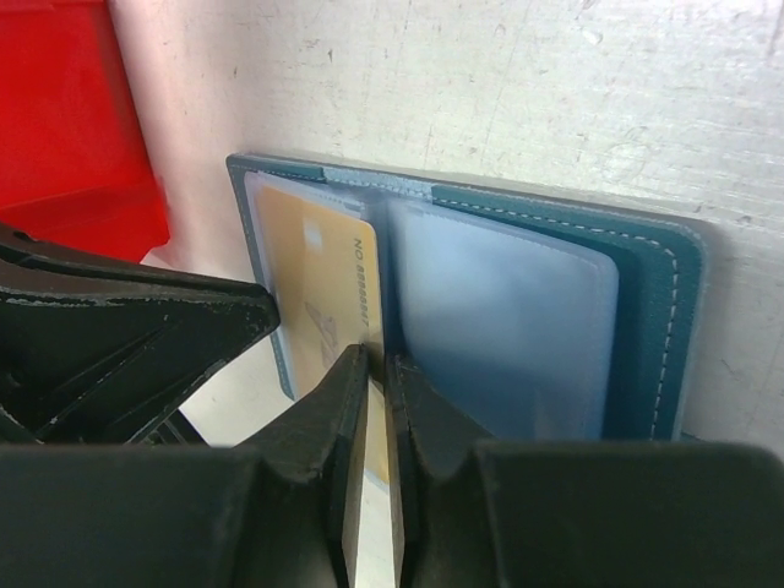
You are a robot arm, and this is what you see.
Prompt: Want the card holder near <652, 248> closer to the image centre? Push it from which side, right or left?
Response: Right

Prompt: If the left half of the photo were blacked out, could you still see the part of the red tray near <6, 66>?
Response: No

Prompt: Is the red tray near <6, 66> less or more of a hazard to an arm working on the right side of the view than to one on the left?
Response: Less

